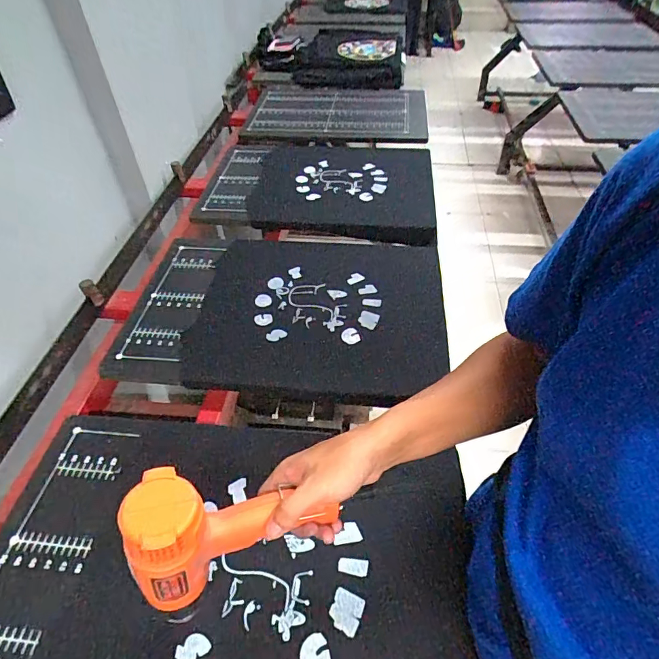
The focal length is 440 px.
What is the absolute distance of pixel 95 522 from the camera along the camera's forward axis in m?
0.582

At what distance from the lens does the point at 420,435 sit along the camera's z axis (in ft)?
1.405

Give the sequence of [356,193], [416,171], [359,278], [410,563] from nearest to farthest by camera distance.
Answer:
[410,563] → [359,278] → [356,193] → [416,171]

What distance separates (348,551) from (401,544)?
65 millimetres

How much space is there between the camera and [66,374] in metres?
1.001

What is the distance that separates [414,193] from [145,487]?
110.7 centimetres

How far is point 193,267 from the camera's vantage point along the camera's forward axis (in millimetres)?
978

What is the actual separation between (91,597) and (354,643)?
0.314 metres

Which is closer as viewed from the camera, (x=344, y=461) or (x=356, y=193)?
(x=344, y=461)

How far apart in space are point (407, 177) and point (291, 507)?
3.595 feet

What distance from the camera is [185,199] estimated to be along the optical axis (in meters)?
1.228

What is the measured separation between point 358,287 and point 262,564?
0.541 meters

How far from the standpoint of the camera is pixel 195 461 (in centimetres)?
63.9

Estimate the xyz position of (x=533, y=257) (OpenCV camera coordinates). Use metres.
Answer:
(1.197, -0.424, 2.581)

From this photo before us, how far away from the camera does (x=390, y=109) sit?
5.183 ft

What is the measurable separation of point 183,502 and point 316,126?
1.379 m

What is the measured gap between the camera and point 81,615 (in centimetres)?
51.2

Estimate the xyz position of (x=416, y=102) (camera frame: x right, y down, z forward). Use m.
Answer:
(0.315, -0.823, 1.599)

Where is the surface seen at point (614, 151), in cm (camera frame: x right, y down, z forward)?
(95.5, -59.5, 147.5)

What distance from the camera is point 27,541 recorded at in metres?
0.569

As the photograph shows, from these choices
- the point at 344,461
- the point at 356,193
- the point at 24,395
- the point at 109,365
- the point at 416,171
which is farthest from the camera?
the point at 416,171

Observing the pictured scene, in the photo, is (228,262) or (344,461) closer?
(344,461)

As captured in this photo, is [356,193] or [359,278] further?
[356,193]
